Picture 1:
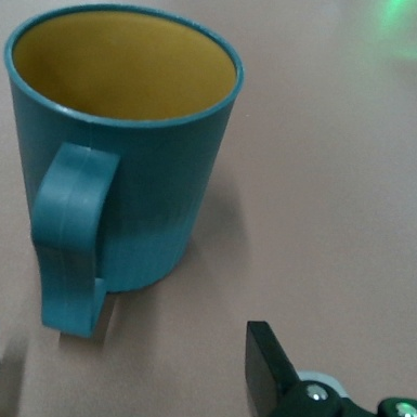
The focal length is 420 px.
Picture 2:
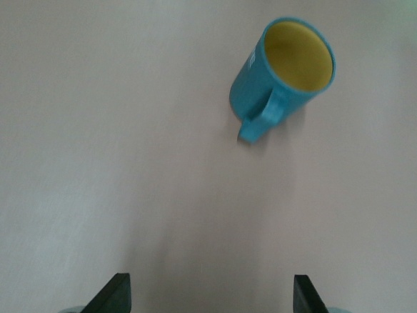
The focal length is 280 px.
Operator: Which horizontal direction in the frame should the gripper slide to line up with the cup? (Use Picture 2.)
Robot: right
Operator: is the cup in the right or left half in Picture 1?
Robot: left
